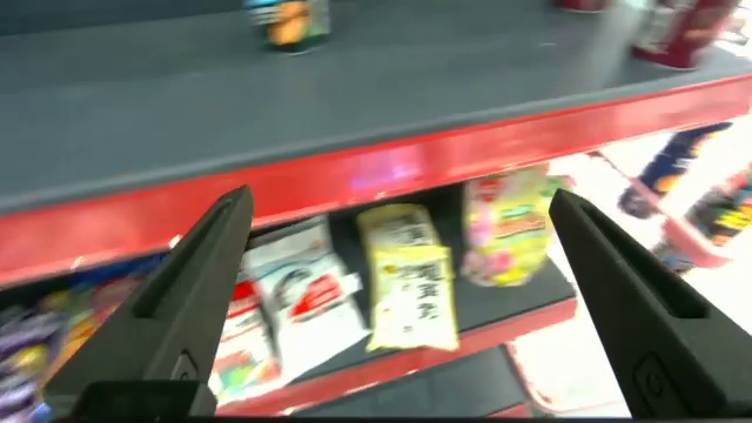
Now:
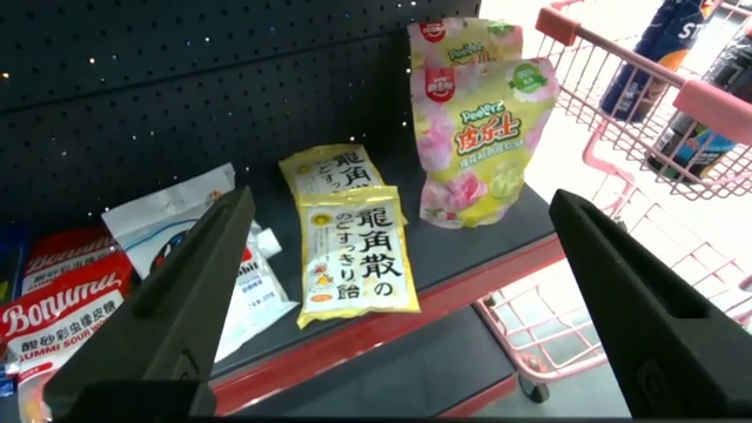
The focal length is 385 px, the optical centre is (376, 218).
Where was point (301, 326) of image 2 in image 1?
[370, 349]
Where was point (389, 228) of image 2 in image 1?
[440, 282]
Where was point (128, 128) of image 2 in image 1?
hidden
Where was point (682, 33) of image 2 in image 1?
[675, 164]
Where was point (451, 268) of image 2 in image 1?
[483, 318]
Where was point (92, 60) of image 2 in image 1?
hidden
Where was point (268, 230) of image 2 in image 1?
[352, 274]
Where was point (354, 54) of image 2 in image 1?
hidden
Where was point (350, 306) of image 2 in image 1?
[408, 338]
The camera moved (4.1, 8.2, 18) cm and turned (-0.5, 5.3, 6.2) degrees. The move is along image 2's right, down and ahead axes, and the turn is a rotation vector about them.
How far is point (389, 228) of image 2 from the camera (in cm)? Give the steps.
In image 1: (440, 282)
Lens distortion: small
With the camera's turn undone = (440, 282) rotated by (0.5, -5.3, -6.2) degrees = (410, 273)
Disparity in y = 273 - 228 = 45 px
Pixels from centre = 273 - 218 = 55 px
Depth = (focal length * move down - pixels from centre * move ahead) / disparity = (385 * 8.2 - 55 * 18) / 45 = (3157 - 990) / 45 = 2167 / 45 = 48.2 cm
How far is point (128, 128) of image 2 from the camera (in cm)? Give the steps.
In image 1: hidden, so can't triangulate
Depth ≈ 47.4 cm
